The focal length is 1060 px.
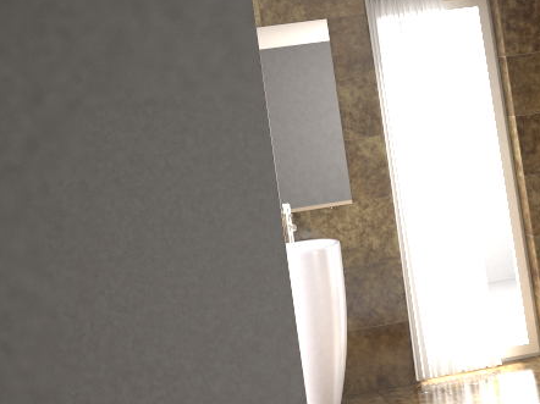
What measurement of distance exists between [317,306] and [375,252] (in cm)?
66

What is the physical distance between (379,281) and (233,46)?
13.7 feet

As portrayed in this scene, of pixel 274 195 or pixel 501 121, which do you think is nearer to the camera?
pixel 274 195

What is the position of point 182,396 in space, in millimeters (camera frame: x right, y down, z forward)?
(-176, 382, 2214)

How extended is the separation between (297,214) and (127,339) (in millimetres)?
3969

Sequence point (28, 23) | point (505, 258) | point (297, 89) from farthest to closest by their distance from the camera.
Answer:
point (505, 258) > point (297, 89) > point (28, 23)

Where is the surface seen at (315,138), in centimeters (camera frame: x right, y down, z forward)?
(26, -37, 610)

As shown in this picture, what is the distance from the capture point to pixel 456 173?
6216 millimetres

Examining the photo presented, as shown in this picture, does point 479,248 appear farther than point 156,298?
Yes

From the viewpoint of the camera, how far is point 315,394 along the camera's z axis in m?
5.85

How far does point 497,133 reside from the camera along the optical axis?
6.39 m

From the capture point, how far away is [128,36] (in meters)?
2.14

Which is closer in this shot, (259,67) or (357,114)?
(259,67)

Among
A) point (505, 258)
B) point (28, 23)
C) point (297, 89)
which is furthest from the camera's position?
point (505, 258)

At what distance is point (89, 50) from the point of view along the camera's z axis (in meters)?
2.13

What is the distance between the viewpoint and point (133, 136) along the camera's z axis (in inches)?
85.0

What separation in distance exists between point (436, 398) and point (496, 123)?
5.36 feet

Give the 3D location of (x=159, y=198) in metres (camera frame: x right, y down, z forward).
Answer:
(-0.23, -0.01, 2.18)

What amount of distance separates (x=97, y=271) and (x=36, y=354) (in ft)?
0.65

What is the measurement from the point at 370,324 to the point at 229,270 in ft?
13.5

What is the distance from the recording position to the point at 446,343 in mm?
6262

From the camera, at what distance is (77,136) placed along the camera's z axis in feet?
7.02

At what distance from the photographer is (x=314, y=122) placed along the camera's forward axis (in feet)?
20.0
